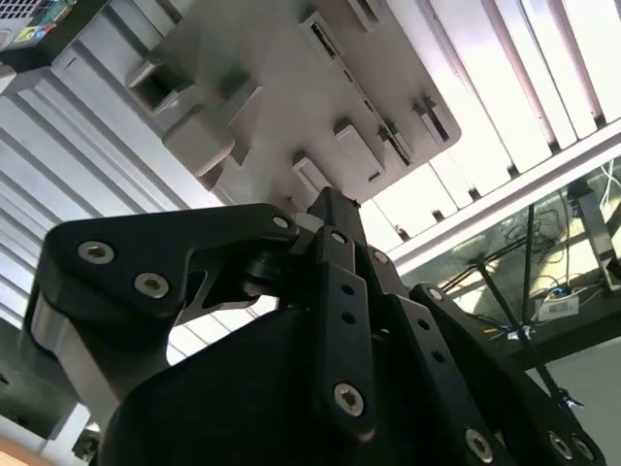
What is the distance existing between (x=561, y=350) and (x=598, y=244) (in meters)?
0.547

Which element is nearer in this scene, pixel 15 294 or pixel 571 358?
pixel 15 294

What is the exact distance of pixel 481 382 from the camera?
10.0 cm

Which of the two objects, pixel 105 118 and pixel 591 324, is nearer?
pixel 105 118

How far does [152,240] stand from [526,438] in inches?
3.66

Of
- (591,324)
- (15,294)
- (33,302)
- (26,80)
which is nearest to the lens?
(33,302)

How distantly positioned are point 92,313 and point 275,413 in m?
0.038

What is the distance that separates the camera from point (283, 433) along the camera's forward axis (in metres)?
0.063

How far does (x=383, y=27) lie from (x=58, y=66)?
269 mm

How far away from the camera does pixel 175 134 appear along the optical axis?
20.0 centimetres

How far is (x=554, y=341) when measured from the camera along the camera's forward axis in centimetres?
161.7

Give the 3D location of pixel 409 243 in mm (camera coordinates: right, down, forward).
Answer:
(106, 14, 404)

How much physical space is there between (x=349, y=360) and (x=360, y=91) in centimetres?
28.2

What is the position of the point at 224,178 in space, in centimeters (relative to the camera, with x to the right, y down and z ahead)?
(-7.9, -4.9, 36.1)

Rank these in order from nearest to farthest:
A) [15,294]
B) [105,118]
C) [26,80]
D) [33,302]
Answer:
[33,302]
[26,80]
[105,118]
[15,294]

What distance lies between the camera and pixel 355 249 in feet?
0.440

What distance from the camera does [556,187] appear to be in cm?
36.8

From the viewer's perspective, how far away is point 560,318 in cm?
153.9

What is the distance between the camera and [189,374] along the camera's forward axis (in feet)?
0.212

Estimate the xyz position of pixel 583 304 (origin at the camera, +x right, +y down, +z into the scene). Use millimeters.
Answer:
(1085, 294, 1501)

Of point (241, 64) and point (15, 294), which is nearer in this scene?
point (241, 64)

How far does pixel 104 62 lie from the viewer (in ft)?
1.038

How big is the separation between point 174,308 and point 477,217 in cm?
37.2
